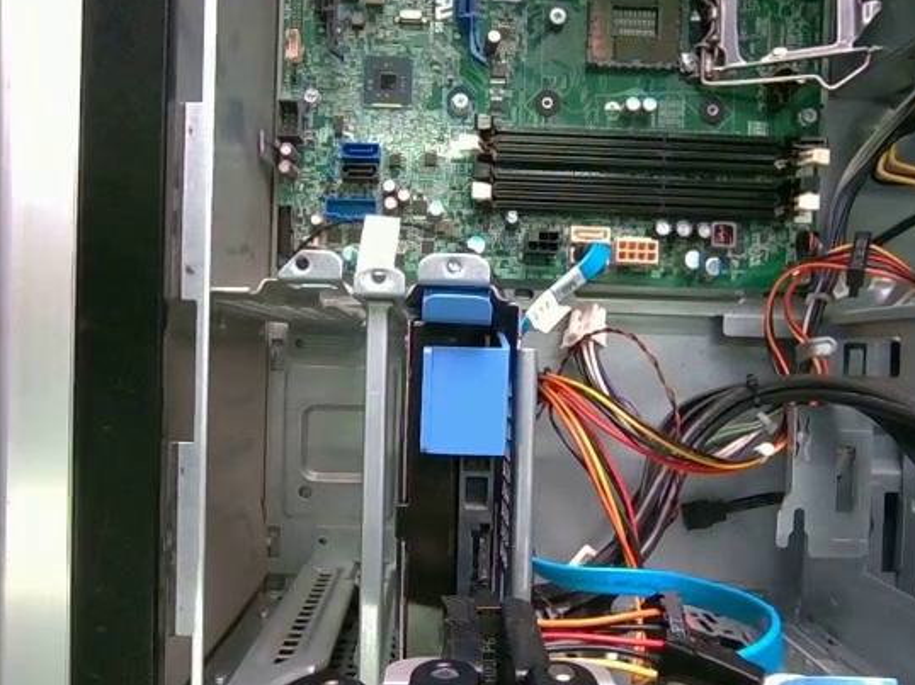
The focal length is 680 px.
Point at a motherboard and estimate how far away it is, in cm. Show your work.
Location: (502, 101)
Endpoints: (277, 111), (816, 123)
Apparent size = sqrt((816 - 277)^2 + (123 - 111)^2) = 539 px
True size ≈ 24.4 cm
Distance from the camera = focal length * true size / apparent size = 680 * 24.4 / 539 = 30.8 cm
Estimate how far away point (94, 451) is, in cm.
14.7
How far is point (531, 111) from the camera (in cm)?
30.5
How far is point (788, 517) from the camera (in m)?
0.267
